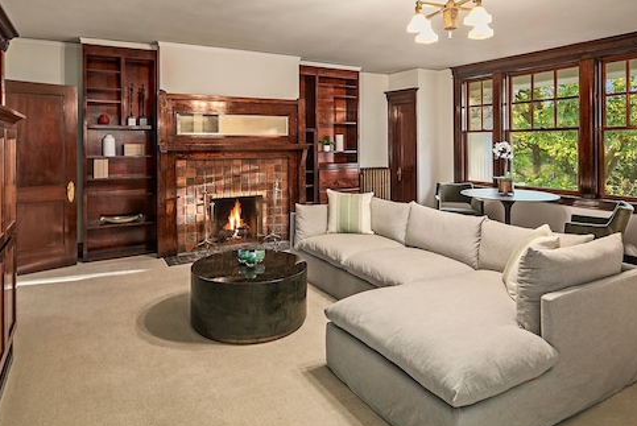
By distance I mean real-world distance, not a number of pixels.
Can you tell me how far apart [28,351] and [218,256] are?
150cm

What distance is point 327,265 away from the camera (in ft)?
14.6

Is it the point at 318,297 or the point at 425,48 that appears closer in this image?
the point at 318,297

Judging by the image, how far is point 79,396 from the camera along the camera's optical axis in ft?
8.53

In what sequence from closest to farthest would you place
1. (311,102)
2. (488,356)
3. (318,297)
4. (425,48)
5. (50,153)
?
(488,356), (318,297), (50,153), (425,48), (311,102)

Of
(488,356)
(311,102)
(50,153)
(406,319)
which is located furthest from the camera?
(311,102)

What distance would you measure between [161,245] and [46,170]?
5.04ft

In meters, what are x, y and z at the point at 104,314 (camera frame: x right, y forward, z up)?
(-1.75, 3.89, -0.83)

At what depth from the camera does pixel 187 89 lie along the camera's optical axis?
19.6 ft

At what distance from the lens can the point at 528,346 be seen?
7.13ft

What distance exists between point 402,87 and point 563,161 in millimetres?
2844

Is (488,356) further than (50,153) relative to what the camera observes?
No

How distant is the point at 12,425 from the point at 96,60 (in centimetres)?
475

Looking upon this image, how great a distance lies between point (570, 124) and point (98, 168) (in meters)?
5.88

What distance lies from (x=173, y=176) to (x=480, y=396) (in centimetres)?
483

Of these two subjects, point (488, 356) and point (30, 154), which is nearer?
point (488, 356)

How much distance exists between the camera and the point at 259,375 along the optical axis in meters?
2.85

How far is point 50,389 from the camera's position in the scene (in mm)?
2667

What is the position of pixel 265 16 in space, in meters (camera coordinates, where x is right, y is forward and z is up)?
(-0.51, 4.66, 1.90)

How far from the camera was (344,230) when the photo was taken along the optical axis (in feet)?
16.2

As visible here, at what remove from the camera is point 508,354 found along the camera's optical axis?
210 cm

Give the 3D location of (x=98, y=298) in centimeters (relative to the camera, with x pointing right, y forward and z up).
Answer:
(-199, 430, -78)

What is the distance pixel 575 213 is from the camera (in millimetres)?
6042
